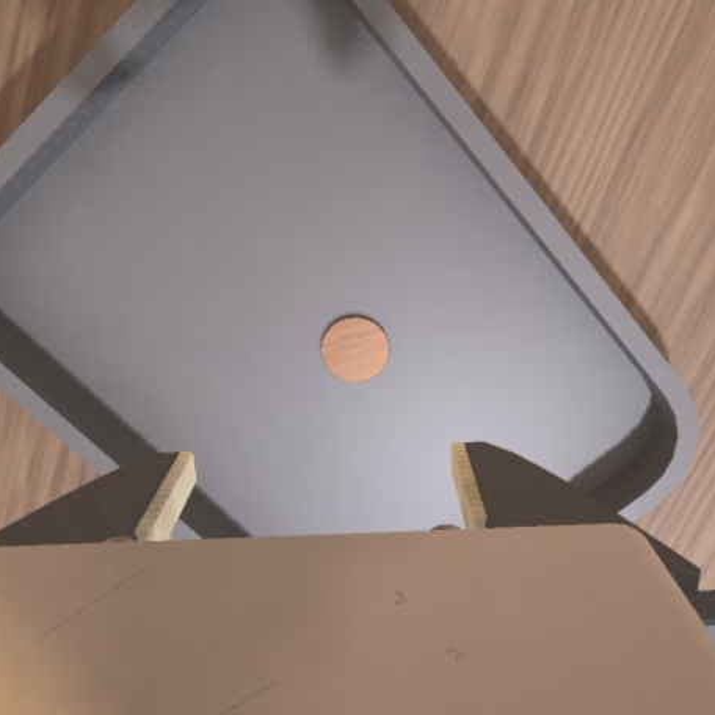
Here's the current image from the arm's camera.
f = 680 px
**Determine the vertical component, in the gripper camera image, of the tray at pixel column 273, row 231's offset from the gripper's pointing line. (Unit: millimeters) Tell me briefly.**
Nudge it 27 mm up.

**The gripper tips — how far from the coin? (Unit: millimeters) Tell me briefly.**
The gap is 111 mm.

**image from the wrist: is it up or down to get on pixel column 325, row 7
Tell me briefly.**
Head up to aim at pixel column 325, row 7.

